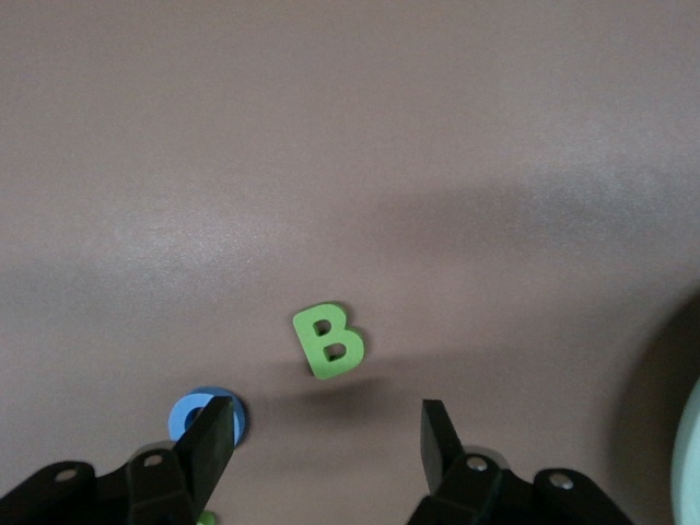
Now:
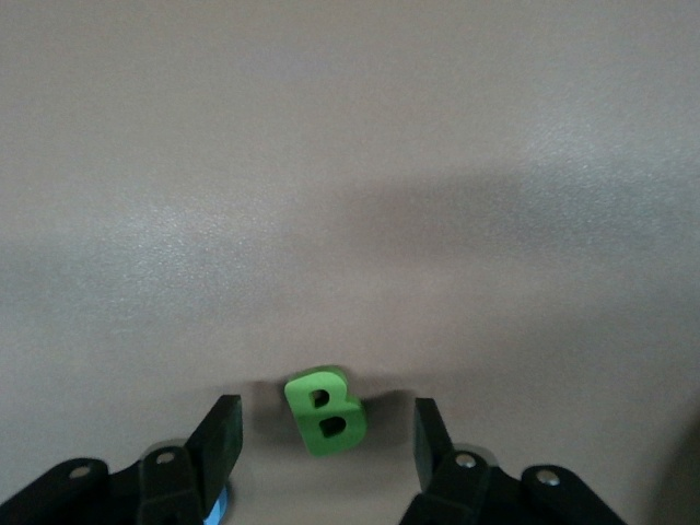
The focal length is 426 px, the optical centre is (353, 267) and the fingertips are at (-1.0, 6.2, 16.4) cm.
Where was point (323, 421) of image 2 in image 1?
[326, 347]
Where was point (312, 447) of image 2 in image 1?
[317, 369]
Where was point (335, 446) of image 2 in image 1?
[337, 368]
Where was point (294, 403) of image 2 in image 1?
[301, 331]
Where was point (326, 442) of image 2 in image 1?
[329, 365]
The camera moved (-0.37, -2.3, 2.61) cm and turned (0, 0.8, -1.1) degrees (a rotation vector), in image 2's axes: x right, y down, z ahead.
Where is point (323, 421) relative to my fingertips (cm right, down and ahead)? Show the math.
Match in image 1: (326, 347)
Lens distortion: small
Without the rotation = (326, 347) rotated by (0, -0.8, 1.1) degrees = (318, 346)
Shift in y = 346 - 421 = -75 px
Pixels from centre = 346 - 267 = 79 px
Depth = (focal length * move down - pixels from centre * move ahead) / shift = (426 * (-2.3) - 79 * 2.61) / (-75) = (-979.8 - 206.19) / (-75) = -1185.99 / (-75) = 15.8 cm
Right of the camera = (x - centre x) * depth / focal length = (323 - 353) * 15.8 / 426 = -1.1 cm
Down from the camera = (y - centre y) * depth / focal length = (421 - 267) * 15.8 / 426 = 5.7 cm
From the fingertips = (right, down, depth) - fingertips = (-1.1, 5.7, 15.8) - (-1.0, 6.2, 16.4) = (-0.1, -0.5, -0.6) cm
Between the fingers? yes
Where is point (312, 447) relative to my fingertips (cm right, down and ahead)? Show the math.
Match in image 1: (317, 369)
Lens distortion: small
Without the rotation = (317, 369) rotated by (0, -0.8, 1.1) degrees = (309, 368)
Shift in y = 368 - 447 = -79 px
Pixels from centre = 368 - 267 = 101 px
Depth = (focal length * move down - pixels from centre * move ahead) / shift = (426 * (-2.3) - 101 * 2.61) / (-79) = (-979.8 - 263.61) / (-79) = -1243.41 / (-79) = 15.7 cm
Right of the camera = (x - centre x) * depth / focal length = (312 - 353) * 15.7 / 426 = -1.5 cm
Down from the camera = (y - centre y) * depth / focal length = (447 - 267) * 15.7 / 426 = 6.6 cm
From the fingertips = (right, down, depth) - fingertips = (-1.5, 6.6, 15.7) - (-1.0, 6.2, 16.4) = (-0.5, 0.4, -0.7) cm
Between the fingers? yes
